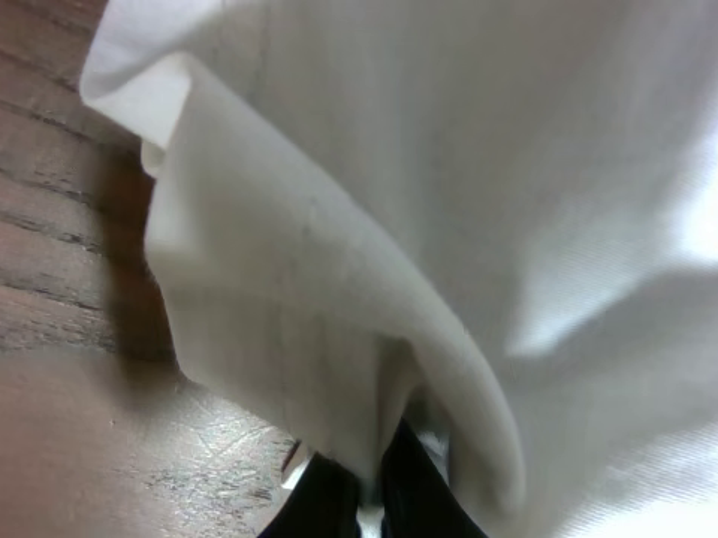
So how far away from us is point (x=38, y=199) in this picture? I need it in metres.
Depth: 0.071 metres.

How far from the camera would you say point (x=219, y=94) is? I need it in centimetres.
Estimated at 7.0 centimetres.

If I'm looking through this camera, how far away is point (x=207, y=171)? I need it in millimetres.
It's 73 millimetres away.

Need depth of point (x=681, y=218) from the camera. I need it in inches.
That's 3.6 inches.

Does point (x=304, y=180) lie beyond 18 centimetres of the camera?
No.

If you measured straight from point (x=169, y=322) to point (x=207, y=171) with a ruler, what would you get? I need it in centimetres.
It's about 2.7 centimetres.

